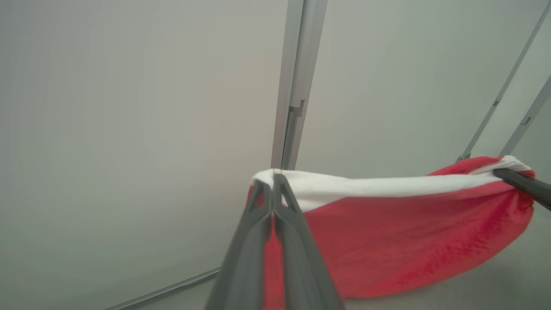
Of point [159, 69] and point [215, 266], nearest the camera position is point [159, 69].
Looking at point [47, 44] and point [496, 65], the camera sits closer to point [47, 44].
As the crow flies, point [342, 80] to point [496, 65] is 72.1 cm.
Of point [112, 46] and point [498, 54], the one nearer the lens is point [112, 46].
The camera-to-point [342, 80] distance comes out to 41.4 cm.
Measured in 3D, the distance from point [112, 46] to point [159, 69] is 5.0 cm.
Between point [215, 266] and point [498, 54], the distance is 108.9 cm.
